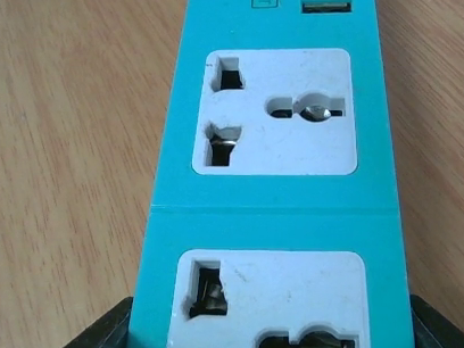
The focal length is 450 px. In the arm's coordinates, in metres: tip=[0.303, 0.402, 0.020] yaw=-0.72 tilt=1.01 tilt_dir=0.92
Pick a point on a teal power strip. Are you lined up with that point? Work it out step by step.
Teal power strip: at (281, 179)
Spot straight below the gripper: (269, 321)
Gap right in the picture ≈ 0.006 m
Gap up in the picture ≈ 0.022 m
Picture right, in the arm's axes = (cos(yaw), sin(yaw)) = (cos(-0.72), sin(-0.72)) = (0.752, -0.659)
Picture up, in the arm's axes = (-sin(yaw), cos(yaw)) = (0.659, 0.752)
Move = gap right × picture right + gap up × picture up = 0.006 × (0.752, -0.659) + 0.022 × (0.659, 0.752) = (0.019, 0.013) m
Target = tip + move = (0.303, 0.402) + (0.019, 0.013) = (0.322, 0.415) m
Length of the move = √(0.019² + 0.013²) = 0.023 m
Lined up (within 0.02 m)? 0.023 ≥ 0.02, so no
